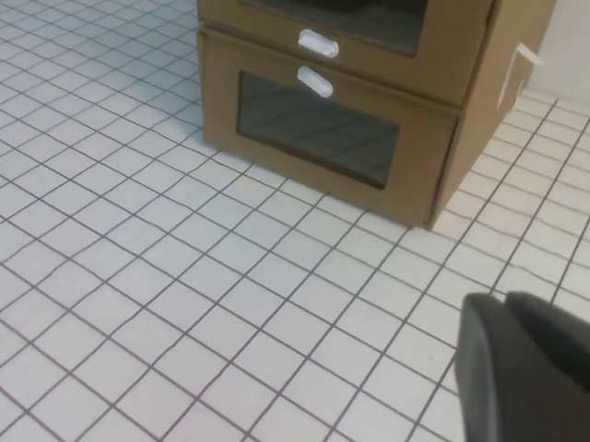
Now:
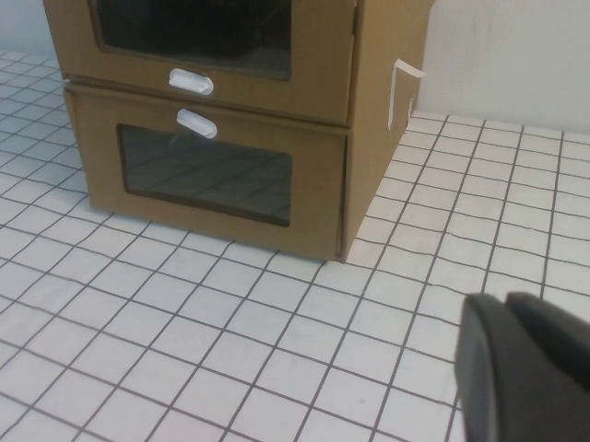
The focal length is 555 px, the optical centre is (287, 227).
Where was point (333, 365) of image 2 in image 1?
[407, 321]
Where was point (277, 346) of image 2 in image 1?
[358, 296]
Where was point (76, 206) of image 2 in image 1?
[189, 137]
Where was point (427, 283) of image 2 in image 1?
[509, 263]
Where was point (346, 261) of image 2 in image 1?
[432, 230]
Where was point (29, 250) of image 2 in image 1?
[146, 171]
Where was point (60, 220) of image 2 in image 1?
[174, 148]
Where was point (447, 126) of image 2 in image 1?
[555, 111]
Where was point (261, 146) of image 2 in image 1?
[374, 110]
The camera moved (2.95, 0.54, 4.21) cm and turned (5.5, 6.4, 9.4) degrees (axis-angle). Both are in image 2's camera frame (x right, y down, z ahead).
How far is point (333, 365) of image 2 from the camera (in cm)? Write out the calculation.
Same point in image 1: (407, 321)
Lens distortion: small
With the camera's turn undone = (407, 321) rotated by (-5.5, -6.4, -9.4) degrees = (363, 358)
Parallax in x = 363 - 333 = 30 px
Pixels from centre = 363 - 287 = 76 px
Depth = (focal length * move right - pixels from centre * move ahead) / parallax = (555 * 2.95 - 76 * 4.21) / 30 = (1637.25 - 319.96) / 30 = 1317.29 / 30 = 43.9 cm
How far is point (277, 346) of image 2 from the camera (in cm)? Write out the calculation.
Same point in image 1: (358, 296)
Lens distortion: small
With the camera's turn undone = (358, 296) rotated by (-5.5, -6.4, -9.4) degrees = (311, 342)
Parallax in x = 311 - 277 = 34 px
Pixels from centre = 311 - 287 = 24 px
Depth = (focal length * move right - pixels from centre * move ahead) / parallax = (555 * 2.95 - 24 * 4.21) / 34 = (1637.25 - 101.04) / 34 = 1536.21 / 34 = 45.2 cm
